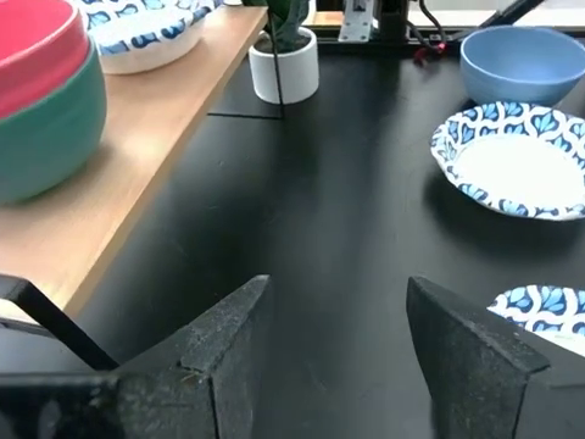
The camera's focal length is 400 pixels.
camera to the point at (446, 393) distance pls approx. 0.082m
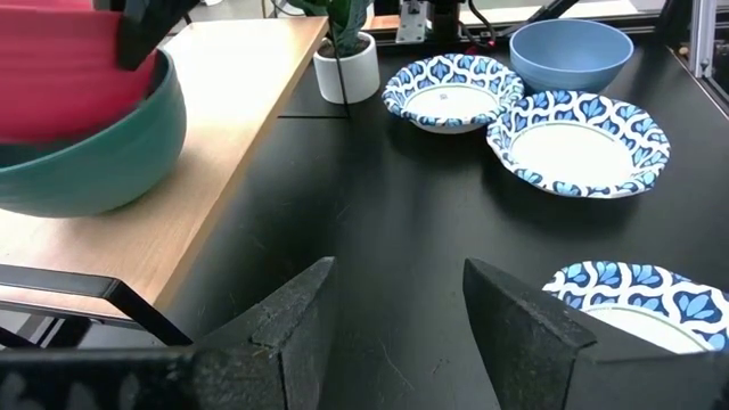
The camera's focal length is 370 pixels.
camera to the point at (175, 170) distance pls approx. 0.281m
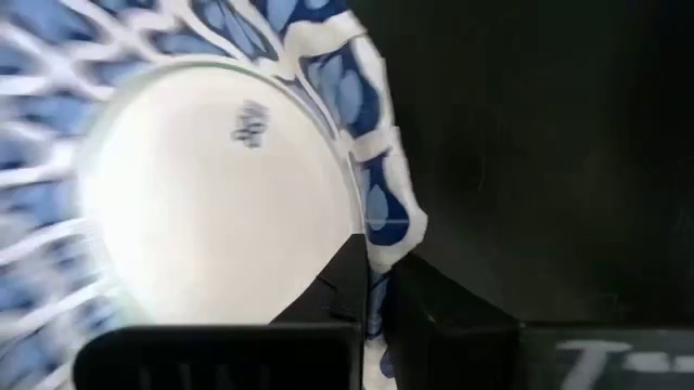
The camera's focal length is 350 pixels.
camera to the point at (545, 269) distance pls approx. 0.160m
